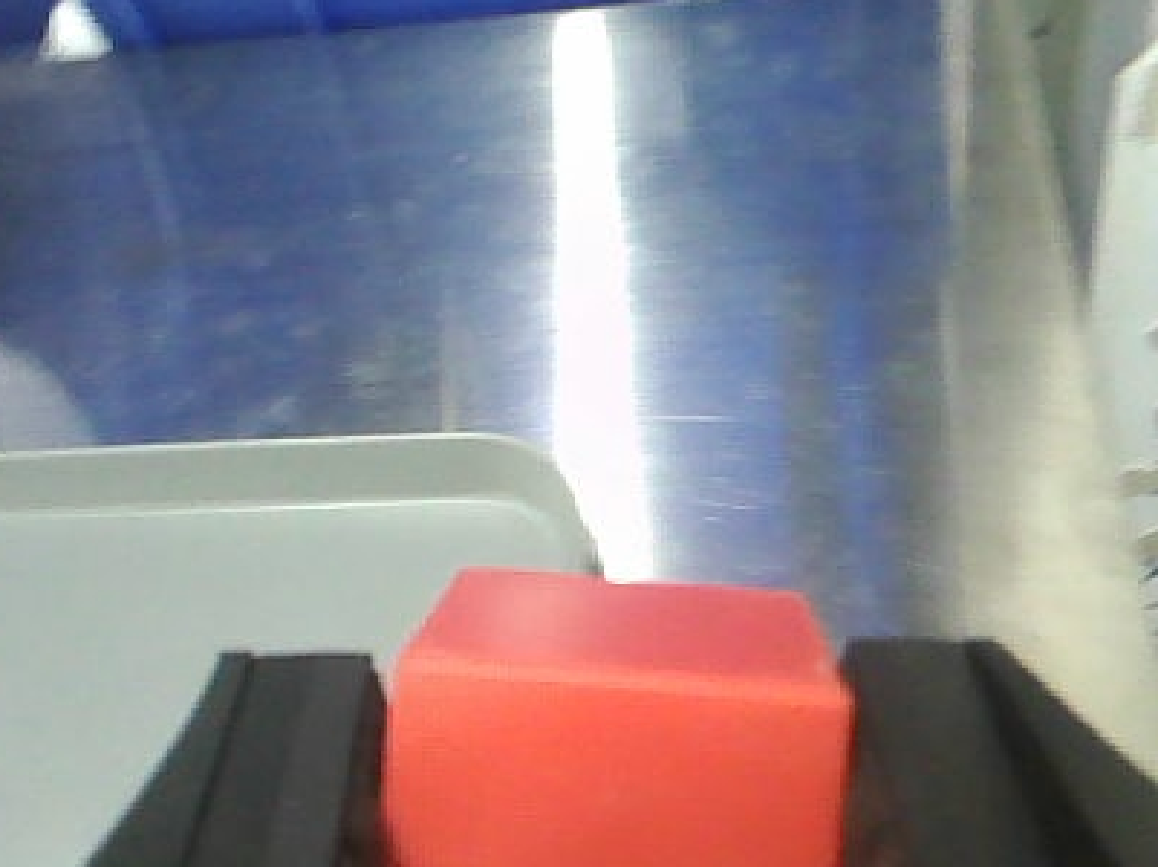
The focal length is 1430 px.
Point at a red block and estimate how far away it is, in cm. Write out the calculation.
Pixel: (616, 767)
Edges: (388, 832), (835, 852)
Size in pixels = √((835 − 388)² + (852 − 832)²) = 447 px
Physical size ≈ 3.2 cm
Depth = focal length × physical size / size in pixels = 1430 × 3.2 / 447 = 10.2 cm
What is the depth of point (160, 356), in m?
0.427
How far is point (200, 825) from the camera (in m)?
0.090
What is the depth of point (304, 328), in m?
0.425
